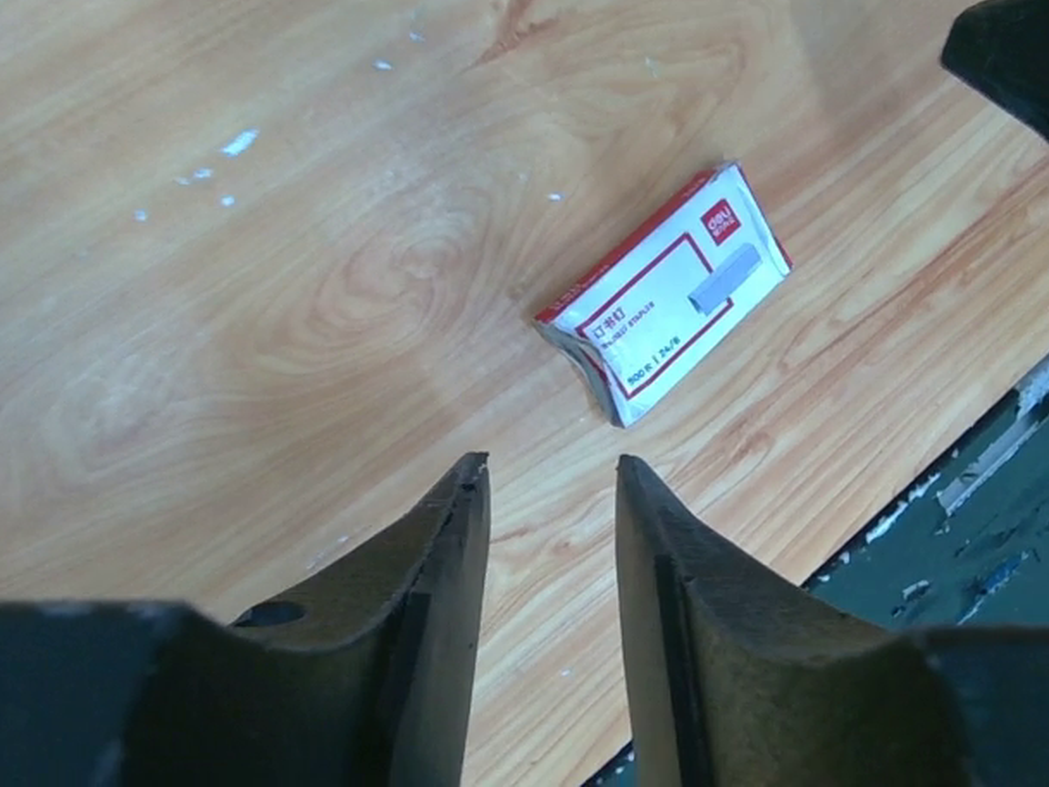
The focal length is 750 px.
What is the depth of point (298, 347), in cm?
18.1
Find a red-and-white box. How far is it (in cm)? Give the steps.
Pixel: (638, 321)
Endpoints: (583, 370), (761, 213)
Span in pixels = sqrt((761 - 583)^2 + (370 - 213)^2) = 237 px
Actual span: about 6.9 cm
Distance = focal length * actual span / span in pixels = 750 * 6.9 / 237 = 21.8 cm
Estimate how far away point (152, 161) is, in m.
0.162
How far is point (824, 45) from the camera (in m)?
0.227
